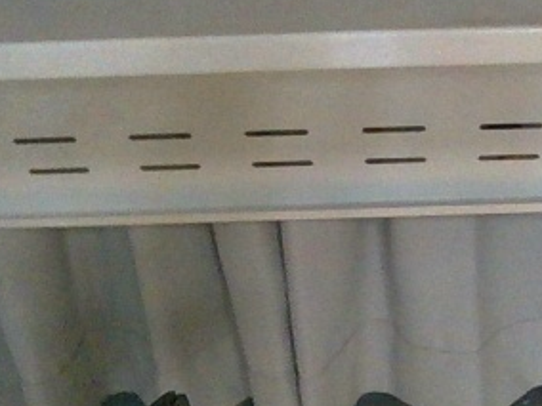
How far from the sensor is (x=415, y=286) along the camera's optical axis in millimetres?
699

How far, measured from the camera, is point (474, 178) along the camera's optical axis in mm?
570

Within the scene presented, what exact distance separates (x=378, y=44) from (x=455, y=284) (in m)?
0.33

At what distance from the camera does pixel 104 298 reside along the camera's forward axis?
77.0 cm

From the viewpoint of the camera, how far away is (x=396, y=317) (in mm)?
721

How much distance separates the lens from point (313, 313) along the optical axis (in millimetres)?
682

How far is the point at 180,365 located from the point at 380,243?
237 millimetres

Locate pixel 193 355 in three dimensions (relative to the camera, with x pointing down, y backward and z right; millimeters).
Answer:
(151, -771, -74)

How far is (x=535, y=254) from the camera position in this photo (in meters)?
0.70

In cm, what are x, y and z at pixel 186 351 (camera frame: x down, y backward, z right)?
(14.7, -77.0, -8.1)

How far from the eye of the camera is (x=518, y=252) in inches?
27.77

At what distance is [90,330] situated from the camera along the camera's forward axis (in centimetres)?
79.2

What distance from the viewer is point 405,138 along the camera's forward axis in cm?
50.3

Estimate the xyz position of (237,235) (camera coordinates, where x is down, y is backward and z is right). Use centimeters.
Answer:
(2.8, -66.7, -2.7)
